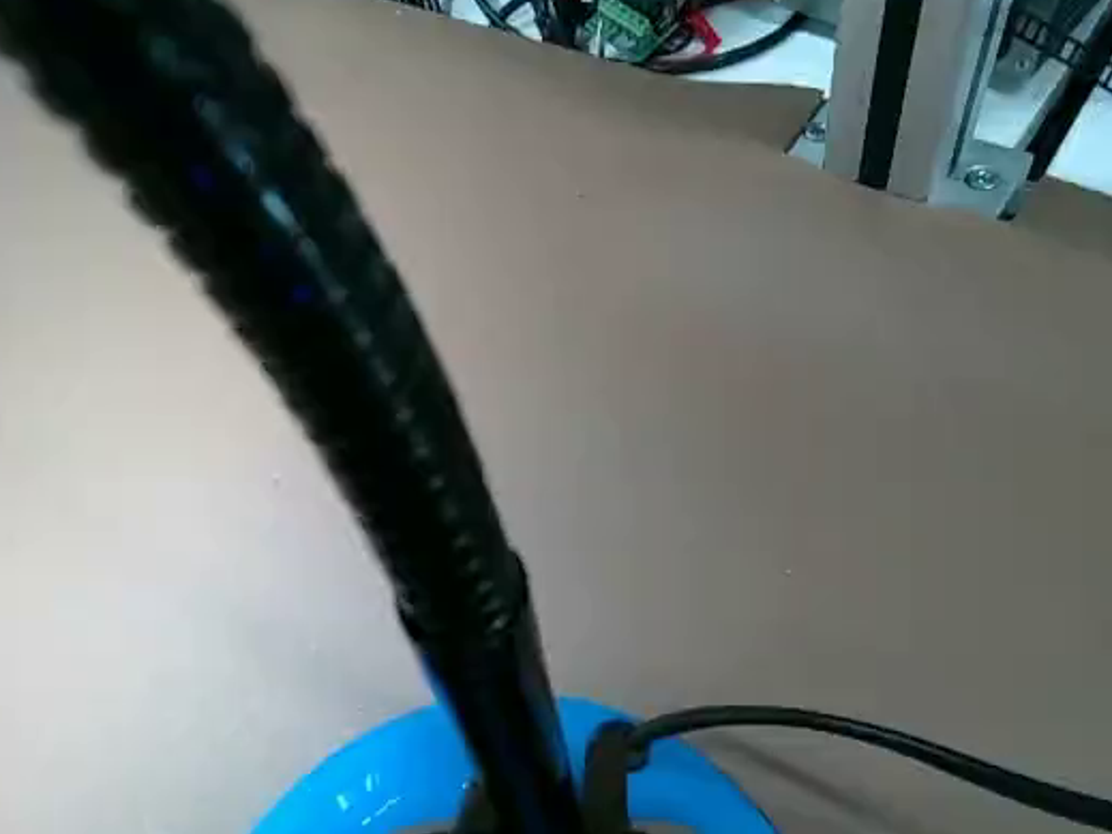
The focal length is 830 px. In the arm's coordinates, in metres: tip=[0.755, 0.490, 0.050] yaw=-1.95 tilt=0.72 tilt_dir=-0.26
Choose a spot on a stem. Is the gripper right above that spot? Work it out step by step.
Stem: at (491, 723)
Spot straight below the gripper: (559, 776)
Gap right in the picture ≈ 0.005 m, after correcting for the viewing angle (in raw pixels, the point is left of the landing spot)
Gap up in the picture ≈ -0.013 m, after correcting for the viewing angle (in raw pixels, the point is above the landing spot)
Picture right, in the arm's axes = (cos(yaw), sin(yaw)) = (cos(-1.95), sin(-1.95)) = (-0.370, -0.929)
Picture up, in the arm's axes = (-sin(yaw), cos(yaw)) = (0.929, -0.370)
Move = gap right * picture right + gap up * picture up = 0.005 * (-0.370, -0.929) + (-0.013) * (0.929, -0.370) = (-0.014, 0.000) m
New position = tip + move = (0.755, 0.490) + (-0.014, 0.000) = (0.741, 0.490) m
Length of the move = sqrt((-0.014)^2 + 0.000^2) = 0.014 m
Lined up (within 0.02 m)? 0.014 < 0.02, so yes
